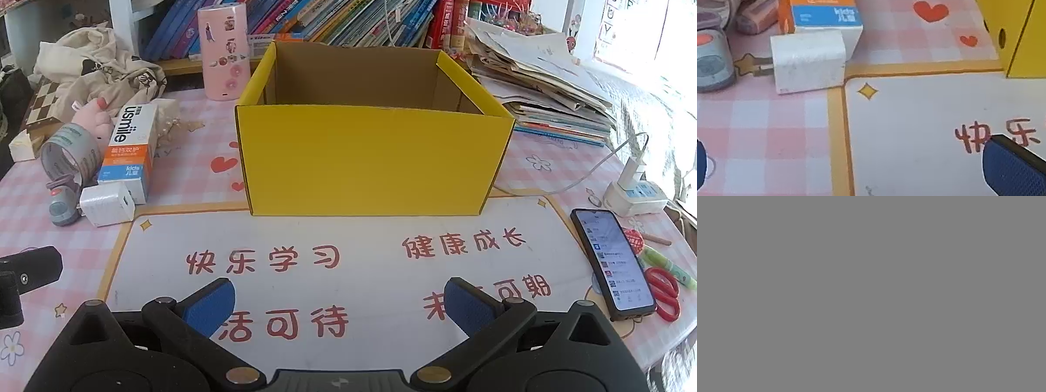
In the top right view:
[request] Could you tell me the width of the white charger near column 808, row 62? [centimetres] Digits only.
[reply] 5.2
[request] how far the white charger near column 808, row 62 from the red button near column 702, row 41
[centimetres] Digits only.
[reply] 7.9
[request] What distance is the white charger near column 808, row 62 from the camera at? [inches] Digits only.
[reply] 11.6
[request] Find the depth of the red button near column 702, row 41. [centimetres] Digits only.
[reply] 29.7
